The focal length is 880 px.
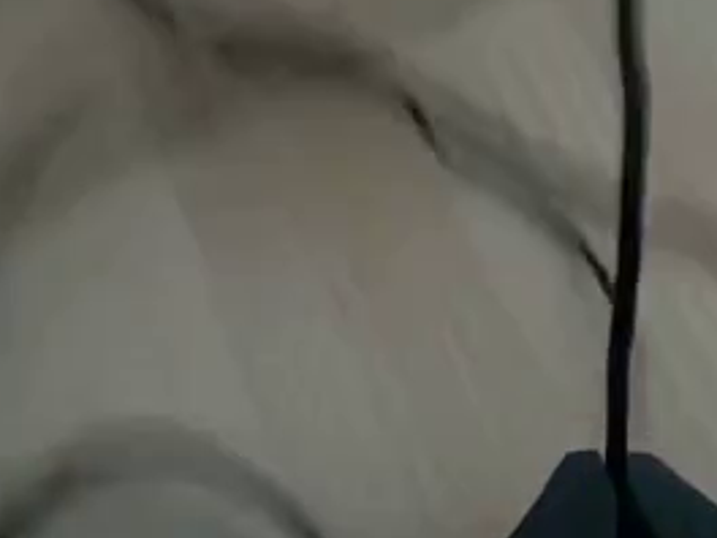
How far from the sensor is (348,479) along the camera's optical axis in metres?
0.153

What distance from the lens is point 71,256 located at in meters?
0.170

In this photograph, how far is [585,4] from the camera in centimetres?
18.3

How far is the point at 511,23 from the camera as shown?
183mm

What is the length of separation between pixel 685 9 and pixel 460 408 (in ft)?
0.323

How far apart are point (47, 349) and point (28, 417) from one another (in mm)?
12

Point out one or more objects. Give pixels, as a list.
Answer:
- wire [631,177]

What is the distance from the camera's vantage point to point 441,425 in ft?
0.507

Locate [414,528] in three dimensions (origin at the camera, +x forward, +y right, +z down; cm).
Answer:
(14.9, 1.0, 4.4)

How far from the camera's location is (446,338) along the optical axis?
16.0cm

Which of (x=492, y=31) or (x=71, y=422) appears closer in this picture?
(x=71, y=422)

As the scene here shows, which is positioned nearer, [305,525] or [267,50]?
[305,525]

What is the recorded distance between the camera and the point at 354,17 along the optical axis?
185mm

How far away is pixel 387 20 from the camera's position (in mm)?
184

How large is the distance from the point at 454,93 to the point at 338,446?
0.073 meters

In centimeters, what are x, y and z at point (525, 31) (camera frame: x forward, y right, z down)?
(18.2, 3.5, -4.9)

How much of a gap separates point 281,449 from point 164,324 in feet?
0.101

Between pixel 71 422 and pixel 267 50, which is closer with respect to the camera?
pixel 71 422
